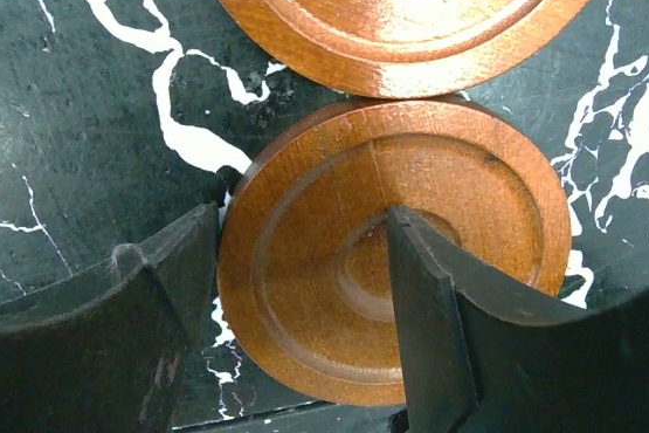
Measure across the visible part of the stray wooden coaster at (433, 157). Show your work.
Real size ≈ 10.5 cm
Edge pixels: (240, 341), (526, 138)
Apparent size = √((526 − 240)² + (341 − 138)²) = 351 px
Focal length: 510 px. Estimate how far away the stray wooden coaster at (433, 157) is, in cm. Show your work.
Distance from the camera = focal length × real size / apparent size = 510 × 10.5 / 351 = 15.3 cm
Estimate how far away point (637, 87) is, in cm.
15.1
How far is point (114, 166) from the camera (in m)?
0.143
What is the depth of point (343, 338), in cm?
16.5
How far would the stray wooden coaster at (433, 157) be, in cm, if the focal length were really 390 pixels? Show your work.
Distance from the camera = focal length × real size / apparent size = 390 × 10.5 / 351 = 11.7 cm
